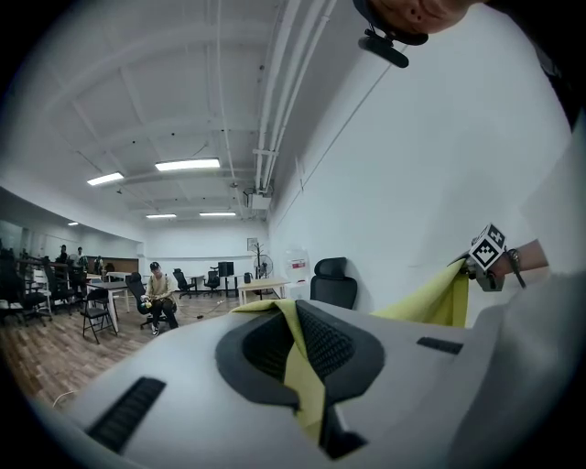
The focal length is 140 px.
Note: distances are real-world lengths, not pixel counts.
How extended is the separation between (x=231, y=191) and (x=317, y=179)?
3.584 m

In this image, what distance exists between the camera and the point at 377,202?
73.5 cm

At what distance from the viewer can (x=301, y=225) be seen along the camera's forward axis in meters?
1.995

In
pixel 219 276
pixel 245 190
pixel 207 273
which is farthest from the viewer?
pixel 207 273

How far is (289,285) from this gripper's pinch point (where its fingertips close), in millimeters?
1682

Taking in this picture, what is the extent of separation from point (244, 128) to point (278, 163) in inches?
45.07

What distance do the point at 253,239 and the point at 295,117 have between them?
4277mm

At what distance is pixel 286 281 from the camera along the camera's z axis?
263.2cm

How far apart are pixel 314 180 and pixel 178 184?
13.432 ft

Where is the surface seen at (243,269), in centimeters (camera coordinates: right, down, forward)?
(-196.2, 134.4, 494.8)

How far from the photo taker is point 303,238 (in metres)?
1.921

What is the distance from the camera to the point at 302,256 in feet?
5.774

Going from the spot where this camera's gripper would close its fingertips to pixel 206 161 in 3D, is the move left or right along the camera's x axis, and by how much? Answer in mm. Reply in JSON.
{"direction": "left", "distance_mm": 1468}

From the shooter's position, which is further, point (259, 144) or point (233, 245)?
point (233, 245)

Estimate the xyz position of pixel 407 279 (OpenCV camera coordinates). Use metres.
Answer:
(0.557, 0.224, 0.547)

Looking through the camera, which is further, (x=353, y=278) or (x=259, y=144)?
(x=259, y=144)

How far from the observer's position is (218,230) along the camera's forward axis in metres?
4.895

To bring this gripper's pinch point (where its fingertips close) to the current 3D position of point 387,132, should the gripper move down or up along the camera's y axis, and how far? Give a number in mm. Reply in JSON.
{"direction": "up", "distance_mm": 633}

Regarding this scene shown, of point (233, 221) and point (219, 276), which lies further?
point (233, 221)

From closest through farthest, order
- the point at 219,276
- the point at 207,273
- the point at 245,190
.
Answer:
the point at 245,190, the point at 219,276, the point at 207,273

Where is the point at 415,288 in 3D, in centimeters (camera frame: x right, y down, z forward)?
(57.1, 25.5, 50.4)

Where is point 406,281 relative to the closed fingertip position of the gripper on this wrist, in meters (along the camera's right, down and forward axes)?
(0.547, 0.183, 0.446)

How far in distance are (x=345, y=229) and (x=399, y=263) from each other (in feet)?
1.637

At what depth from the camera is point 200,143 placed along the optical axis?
7.312ft

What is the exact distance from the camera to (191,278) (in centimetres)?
434.8

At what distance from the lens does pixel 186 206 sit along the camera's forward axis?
4065mm

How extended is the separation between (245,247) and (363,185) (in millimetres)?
4974
